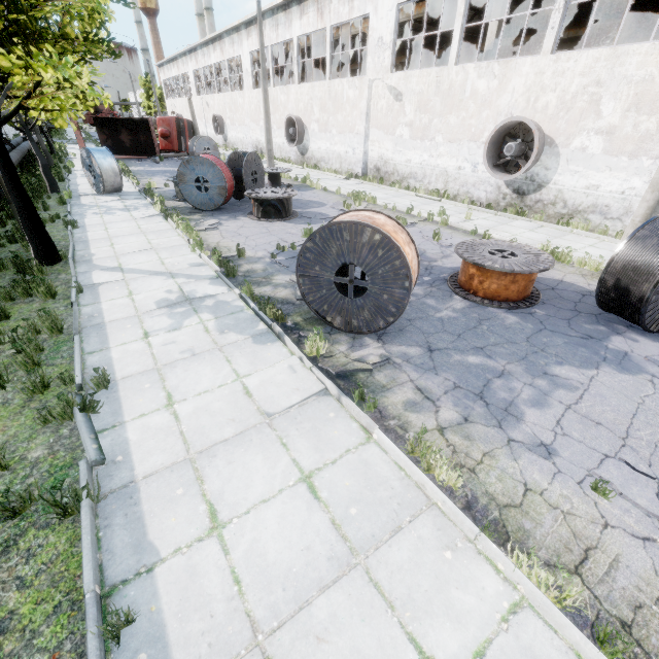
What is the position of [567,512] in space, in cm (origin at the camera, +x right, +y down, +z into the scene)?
(250, 192, 345)

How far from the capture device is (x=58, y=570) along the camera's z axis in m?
2.95

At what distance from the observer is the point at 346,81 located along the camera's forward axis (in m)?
20.0

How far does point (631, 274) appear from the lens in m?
5.85

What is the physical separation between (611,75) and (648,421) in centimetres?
1199

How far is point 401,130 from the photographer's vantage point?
17719mm

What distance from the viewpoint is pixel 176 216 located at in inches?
482

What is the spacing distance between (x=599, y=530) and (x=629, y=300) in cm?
461

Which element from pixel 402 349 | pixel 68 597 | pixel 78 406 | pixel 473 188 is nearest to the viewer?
pixel 68 597

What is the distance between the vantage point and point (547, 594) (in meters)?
2.80

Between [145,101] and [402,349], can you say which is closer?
[402,349]

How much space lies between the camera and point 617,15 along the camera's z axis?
2238 centimetres

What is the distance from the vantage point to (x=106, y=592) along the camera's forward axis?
111 inches

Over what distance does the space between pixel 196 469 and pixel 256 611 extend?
1.61m

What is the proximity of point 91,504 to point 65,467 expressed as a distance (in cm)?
78

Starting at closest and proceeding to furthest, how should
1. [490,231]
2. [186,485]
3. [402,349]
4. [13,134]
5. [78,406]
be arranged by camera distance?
[186,485] → [78,406] → [402,349] → [490,231] → [13,134]

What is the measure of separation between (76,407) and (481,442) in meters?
5.24

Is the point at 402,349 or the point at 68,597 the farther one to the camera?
the point at 402,349

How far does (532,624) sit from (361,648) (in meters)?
1.41

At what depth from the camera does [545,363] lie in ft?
18.2

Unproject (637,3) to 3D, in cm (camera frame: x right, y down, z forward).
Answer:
(2008, -2122, 2145)

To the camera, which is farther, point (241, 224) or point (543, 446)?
point (241, 224)

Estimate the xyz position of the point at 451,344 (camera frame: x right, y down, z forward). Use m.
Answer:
(2.22, 0.27, 5.99)
